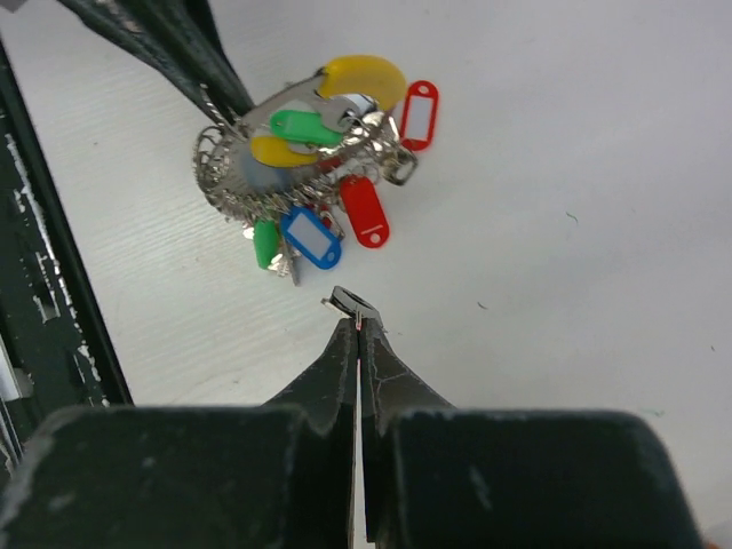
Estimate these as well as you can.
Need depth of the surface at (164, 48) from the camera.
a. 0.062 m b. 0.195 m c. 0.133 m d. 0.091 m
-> c. 0.133 m
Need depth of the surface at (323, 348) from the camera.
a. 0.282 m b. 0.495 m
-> a. 0.282 m
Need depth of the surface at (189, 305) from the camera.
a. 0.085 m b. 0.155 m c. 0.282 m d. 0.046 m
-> c. 0.282 m
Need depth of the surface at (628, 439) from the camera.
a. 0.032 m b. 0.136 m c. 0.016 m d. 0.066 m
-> a. 0.032 m
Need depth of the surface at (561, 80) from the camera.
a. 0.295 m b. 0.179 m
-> a. 0.295 m
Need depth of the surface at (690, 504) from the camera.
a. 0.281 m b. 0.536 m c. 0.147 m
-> a. 0.281 m
